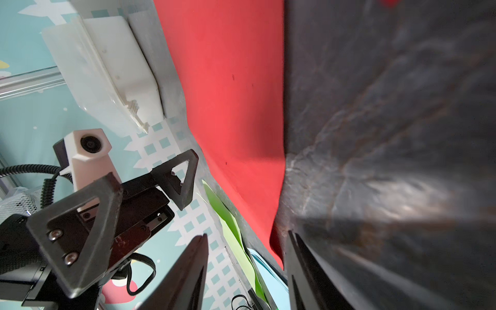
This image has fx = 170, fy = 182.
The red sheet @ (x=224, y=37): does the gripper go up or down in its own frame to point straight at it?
up
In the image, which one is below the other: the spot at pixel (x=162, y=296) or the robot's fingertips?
the spot at pixel (x=162, y=296)
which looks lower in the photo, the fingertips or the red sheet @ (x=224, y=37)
the fingertips
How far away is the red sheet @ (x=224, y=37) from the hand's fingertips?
9.9 centimeters
